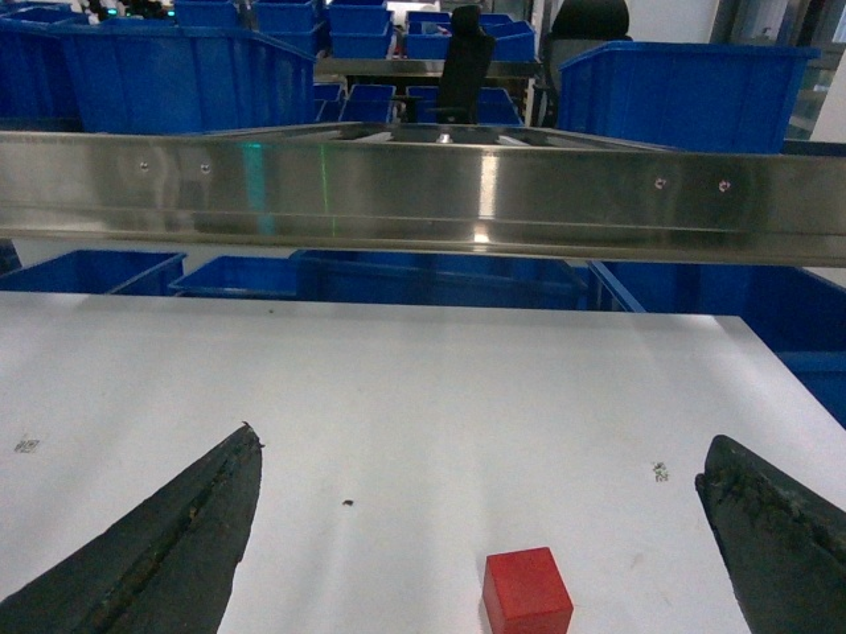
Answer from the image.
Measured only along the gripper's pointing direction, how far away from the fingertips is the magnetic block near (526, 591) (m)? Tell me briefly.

Roughly 0.082 meters.

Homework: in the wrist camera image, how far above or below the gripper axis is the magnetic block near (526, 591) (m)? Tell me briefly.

About 0.169 meters down.

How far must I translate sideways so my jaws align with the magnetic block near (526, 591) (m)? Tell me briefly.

0.034 meters to the right.

